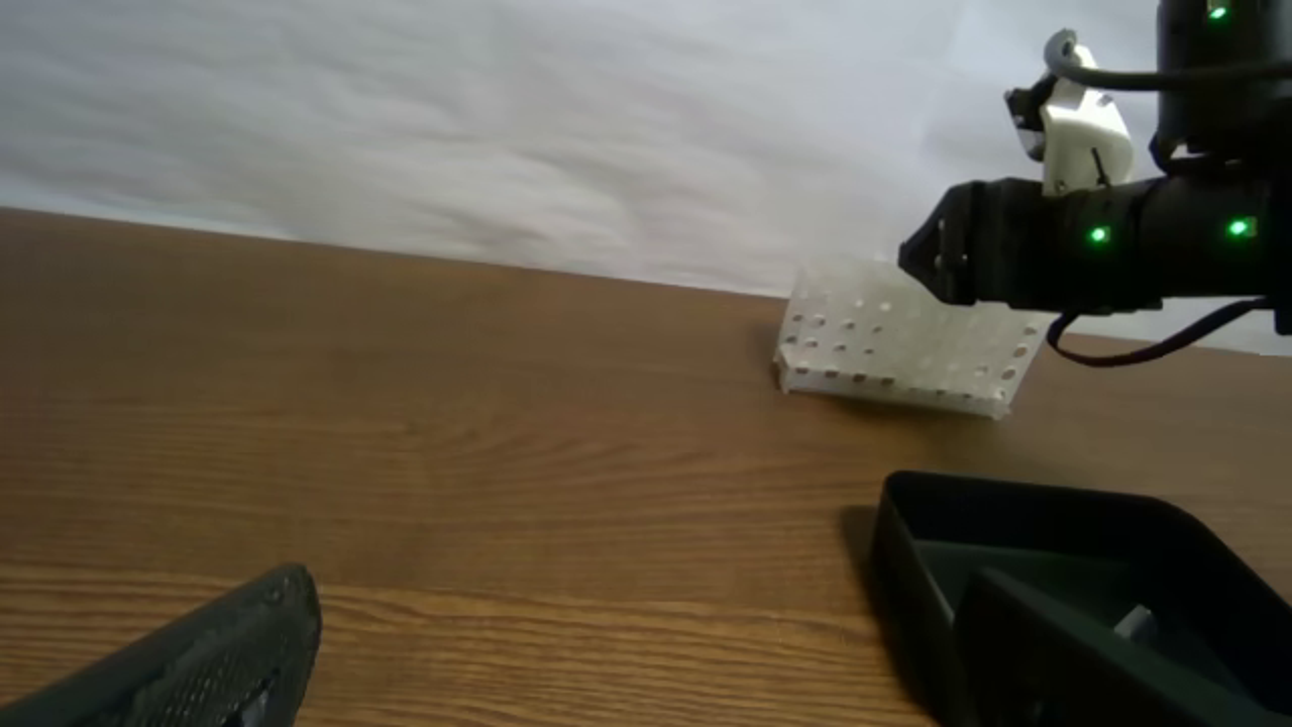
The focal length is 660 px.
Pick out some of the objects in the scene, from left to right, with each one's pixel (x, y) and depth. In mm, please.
white perforated plastic rack: [852, 328]; 473 mm
black plastic bin: [1008, 602]; 82 mm

